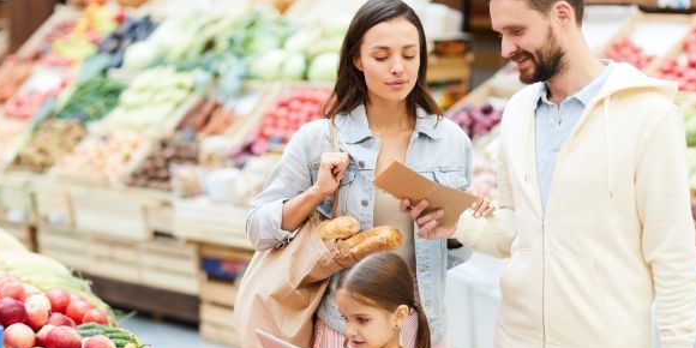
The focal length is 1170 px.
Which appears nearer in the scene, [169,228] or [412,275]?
[412,275]

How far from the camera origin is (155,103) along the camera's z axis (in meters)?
7.95

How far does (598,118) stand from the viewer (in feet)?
9.06

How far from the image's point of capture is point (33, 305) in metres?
3.50

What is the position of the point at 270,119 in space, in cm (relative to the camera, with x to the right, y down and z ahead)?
(-48, -34, 725)

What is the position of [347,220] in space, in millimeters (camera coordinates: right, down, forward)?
(-2, 119, 3025)

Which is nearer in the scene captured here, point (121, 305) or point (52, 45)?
point (121, 305)

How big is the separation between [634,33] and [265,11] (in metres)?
2.87

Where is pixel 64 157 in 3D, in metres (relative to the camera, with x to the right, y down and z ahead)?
(-1.91, -0.11, 7.89)

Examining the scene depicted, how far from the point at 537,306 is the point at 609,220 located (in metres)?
0.29

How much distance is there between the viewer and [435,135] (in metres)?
3.14

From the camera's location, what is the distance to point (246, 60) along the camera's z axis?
7930 millimetres

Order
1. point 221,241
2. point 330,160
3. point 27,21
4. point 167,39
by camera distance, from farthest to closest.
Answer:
point 27,21 → point 167,39 → point 221,241 → point 330,160

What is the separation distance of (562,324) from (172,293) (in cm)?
458

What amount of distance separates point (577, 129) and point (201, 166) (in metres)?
4.52

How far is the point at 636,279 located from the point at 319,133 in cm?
92

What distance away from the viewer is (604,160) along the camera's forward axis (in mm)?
2729

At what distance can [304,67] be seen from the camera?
7657 mm

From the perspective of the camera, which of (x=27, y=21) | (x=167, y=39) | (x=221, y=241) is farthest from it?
(x=27, y=21)

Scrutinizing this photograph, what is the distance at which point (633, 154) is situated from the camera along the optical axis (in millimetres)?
2690

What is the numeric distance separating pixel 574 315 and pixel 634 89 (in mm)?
552

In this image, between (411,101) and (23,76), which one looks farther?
(23,76)

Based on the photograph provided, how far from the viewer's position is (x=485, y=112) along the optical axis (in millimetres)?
6560
